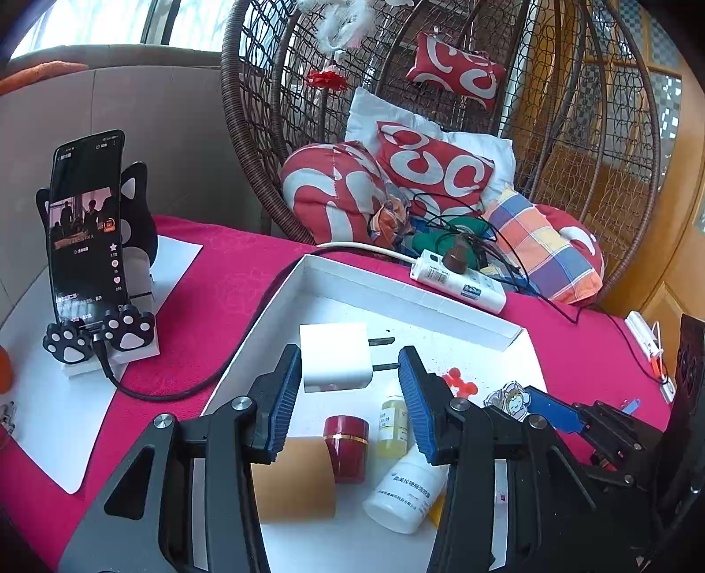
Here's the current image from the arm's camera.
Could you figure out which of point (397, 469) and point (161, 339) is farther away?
point (161, 339)
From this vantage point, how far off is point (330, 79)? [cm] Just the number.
37.7
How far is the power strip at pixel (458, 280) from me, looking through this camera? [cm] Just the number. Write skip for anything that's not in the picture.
30.9
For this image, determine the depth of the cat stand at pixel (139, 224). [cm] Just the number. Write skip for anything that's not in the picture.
15.8
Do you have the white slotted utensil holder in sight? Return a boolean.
false
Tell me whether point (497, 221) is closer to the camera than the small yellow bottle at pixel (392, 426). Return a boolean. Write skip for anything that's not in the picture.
false
